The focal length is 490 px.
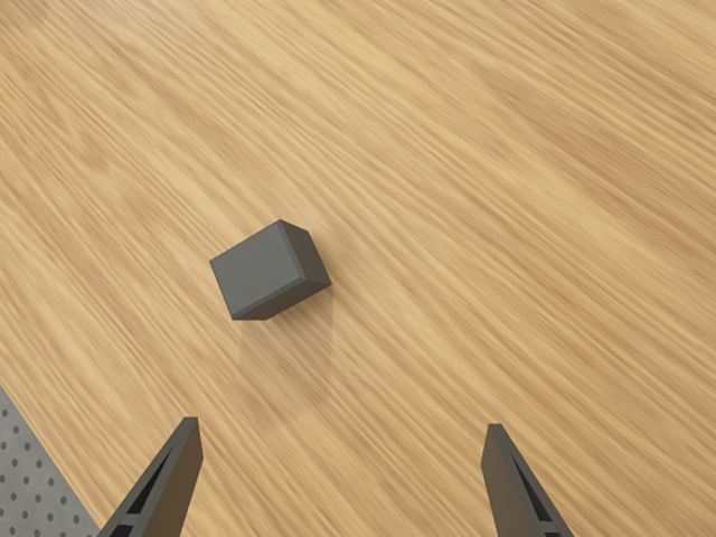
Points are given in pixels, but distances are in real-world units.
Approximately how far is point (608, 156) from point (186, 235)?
17.0cm

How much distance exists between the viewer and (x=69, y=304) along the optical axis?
23.4 cm

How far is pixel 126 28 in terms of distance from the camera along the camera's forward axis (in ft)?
0.79

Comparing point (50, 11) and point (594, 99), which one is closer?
point (594, 99)

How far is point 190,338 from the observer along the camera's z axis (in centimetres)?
21.1

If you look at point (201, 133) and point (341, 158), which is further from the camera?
point (201, 133)

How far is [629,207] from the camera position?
16.4 centimetres

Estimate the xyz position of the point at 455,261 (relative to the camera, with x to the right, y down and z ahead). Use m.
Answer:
(0.036, -0.003, 0.180)

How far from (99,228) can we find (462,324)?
6.86 inches

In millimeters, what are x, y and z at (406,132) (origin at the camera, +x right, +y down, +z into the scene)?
(19, -53, 191)

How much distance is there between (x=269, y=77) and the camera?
212 mm

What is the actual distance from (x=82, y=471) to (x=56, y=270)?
9.5 cm

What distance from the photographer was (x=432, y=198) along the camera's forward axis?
185 mm

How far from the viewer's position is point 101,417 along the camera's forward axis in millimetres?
222

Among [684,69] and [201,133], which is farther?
[201,133]

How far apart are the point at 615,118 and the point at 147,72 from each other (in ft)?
0.67

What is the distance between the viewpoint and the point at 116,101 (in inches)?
9.34
